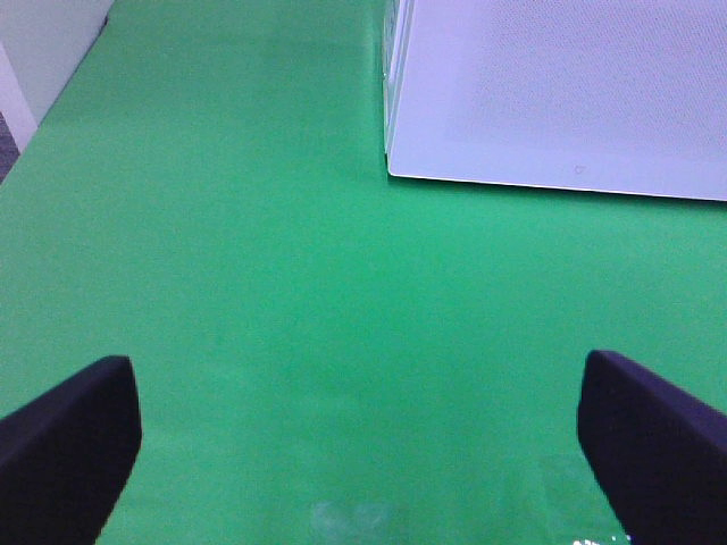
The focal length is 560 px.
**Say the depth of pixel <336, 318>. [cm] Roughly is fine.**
43

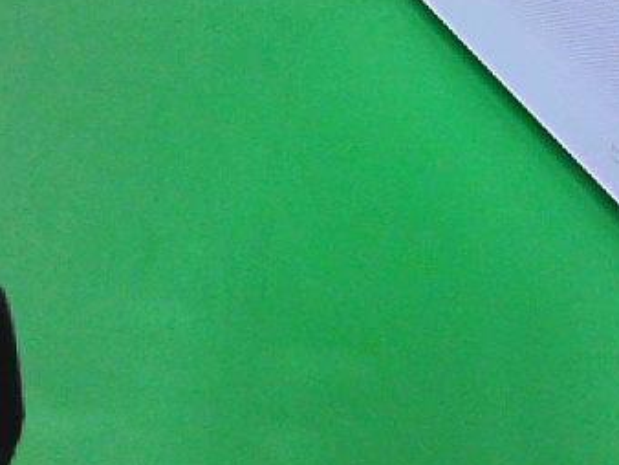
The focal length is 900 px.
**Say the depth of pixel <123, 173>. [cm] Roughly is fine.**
45

